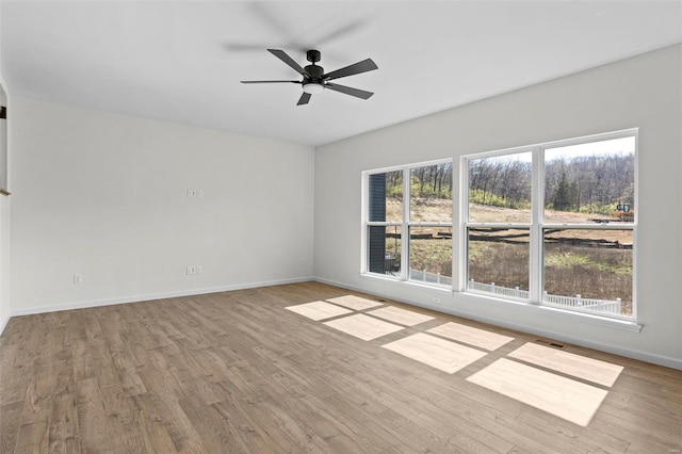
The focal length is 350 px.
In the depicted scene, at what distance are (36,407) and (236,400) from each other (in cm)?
131

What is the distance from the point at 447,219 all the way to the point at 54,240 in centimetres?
543

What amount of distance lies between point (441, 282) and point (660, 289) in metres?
2.40

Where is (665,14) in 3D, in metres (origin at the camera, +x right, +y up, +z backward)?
(2.42, 1.58, -2.62)

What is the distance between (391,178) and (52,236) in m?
5.01

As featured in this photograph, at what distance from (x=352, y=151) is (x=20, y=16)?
4652 mm

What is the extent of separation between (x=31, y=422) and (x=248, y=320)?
2408mm

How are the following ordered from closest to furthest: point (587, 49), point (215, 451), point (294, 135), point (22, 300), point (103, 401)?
point (215, 451), point (103, 401), point (587, 49), point (22, 300), point (294, 135)

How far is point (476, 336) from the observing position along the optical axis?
3.88m

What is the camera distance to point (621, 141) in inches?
136

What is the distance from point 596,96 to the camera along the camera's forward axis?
3.50 meters

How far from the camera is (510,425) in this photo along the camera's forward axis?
2.19 meters

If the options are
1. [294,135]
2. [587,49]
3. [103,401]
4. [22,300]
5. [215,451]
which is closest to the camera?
[215,451]

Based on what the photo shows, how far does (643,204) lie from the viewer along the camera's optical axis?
3230 millimetres

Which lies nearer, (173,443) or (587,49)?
(173,443)

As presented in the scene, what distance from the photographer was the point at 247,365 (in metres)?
3.10

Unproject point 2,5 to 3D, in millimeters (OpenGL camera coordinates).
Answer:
(-2470, 1614, -2562)

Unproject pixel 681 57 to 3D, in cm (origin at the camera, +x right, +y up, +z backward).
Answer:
(292, 146, -301)

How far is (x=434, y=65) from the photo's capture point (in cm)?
349

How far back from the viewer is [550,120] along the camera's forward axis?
12.6 ft

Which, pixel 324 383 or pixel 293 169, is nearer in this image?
pixel 324 383

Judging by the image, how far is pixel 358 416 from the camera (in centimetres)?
229

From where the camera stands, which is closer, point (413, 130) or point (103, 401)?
point (103, 401)
